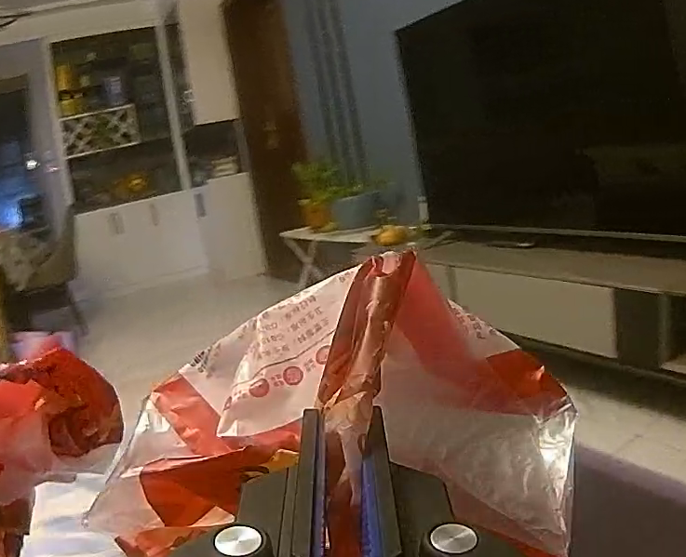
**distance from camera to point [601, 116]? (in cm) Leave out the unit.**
150

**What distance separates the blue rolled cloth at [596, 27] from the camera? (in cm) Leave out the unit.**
can't see any blue rolled cloth

